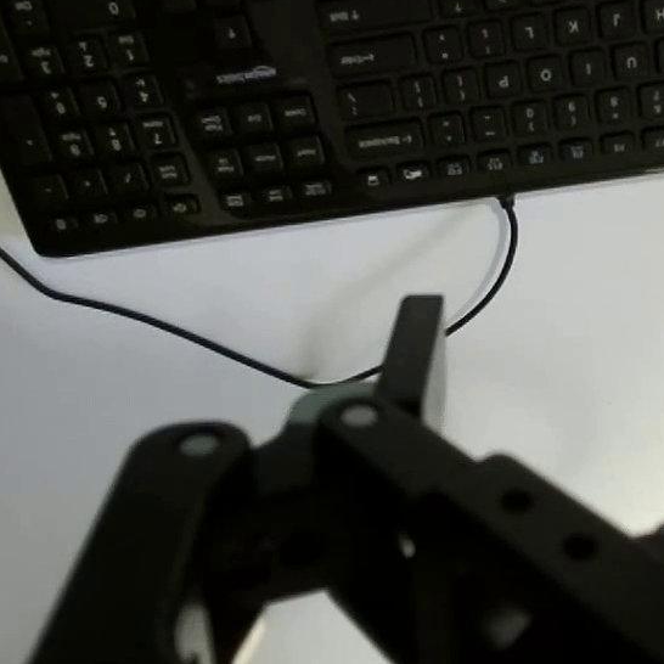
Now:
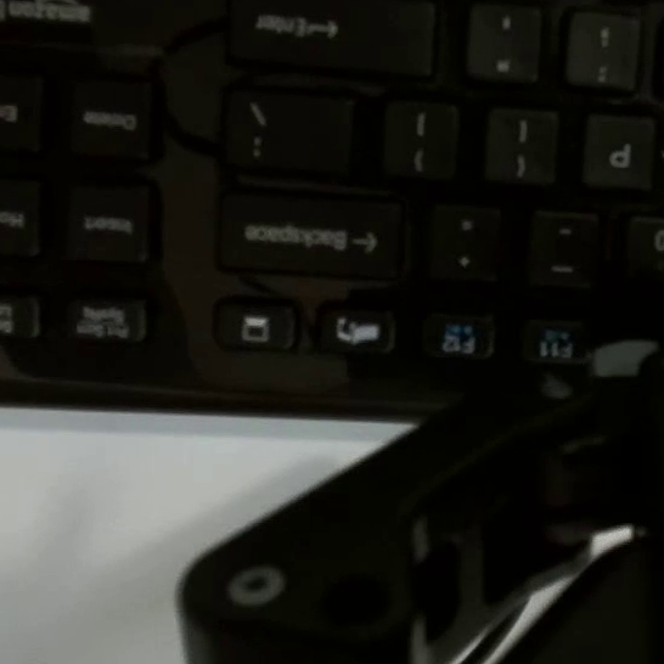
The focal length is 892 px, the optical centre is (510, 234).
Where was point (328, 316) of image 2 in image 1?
[400, 170]
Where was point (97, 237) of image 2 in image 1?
[304, 158]
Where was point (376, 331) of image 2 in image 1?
[420, 172]
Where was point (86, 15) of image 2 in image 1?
[274, 72]
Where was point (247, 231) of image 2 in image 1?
[359, 144]
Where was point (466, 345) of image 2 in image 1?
[457, 171]
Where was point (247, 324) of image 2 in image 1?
[369, 179]
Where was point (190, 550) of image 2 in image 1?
[370, 268]
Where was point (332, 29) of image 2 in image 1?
[371, 57]
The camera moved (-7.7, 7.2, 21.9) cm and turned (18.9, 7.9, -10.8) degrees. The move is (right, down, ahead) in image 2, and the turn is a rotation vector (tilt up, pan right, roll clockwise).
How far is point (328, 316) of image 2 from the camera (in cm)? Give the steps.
Match in image 1: (400, 170)
Lens distortion: small
Corrected for the turn = (400, 170) rotated by (-18.9, -7.9, 10.8) degrees = (253, 437)
Shift in y = 437 − 316 = 121 px
Pixels from centre = 437 − 234 = 203 px
Depth = (focal length × move down − pixels from centre × move ahead) / shift = (892 × 7.2 − 203 × 21.9) / 121 = (6422.4 − 4445.7) / 121 = 1976.7 / 121 = 16.3 cm
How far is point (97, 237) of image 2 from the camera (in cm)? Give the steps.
Match in image 1: (304, 158)
Lens distortion: small
Corrected for the turn = (304, 158) rotated by (-18.9, -7.9, 10.8) degrees = (154, 406)
Shift in y = 406 − 237 = 169 px
Pixels from centre = 406 − 234 = 172 px
Depth = (focal length × move down − pixels from centre × move ahead) / shift = (892 × 7.2 − 172 × 21.9) / 169 = (6422.4 − 3766.8) / 169 = 2655.6 / 169 = 15.7 cm
